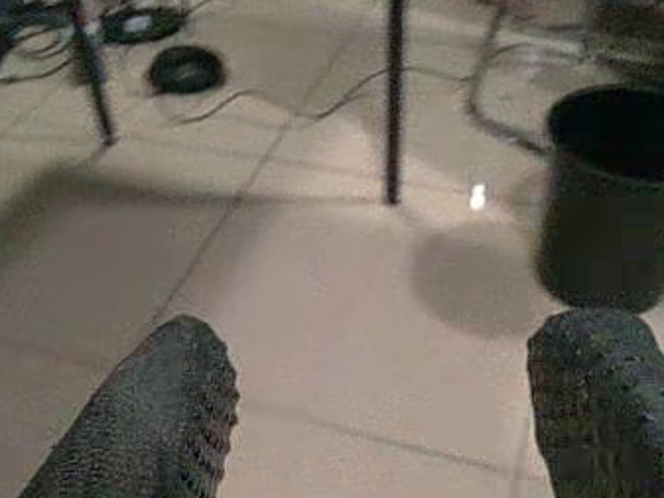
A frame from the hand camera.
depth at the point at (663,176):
120 cm
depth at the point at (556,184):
108 cm
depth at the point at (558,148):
105 cm
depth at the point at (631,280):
110 cm
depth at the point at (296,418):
104 cm
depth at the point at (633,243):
105 cm
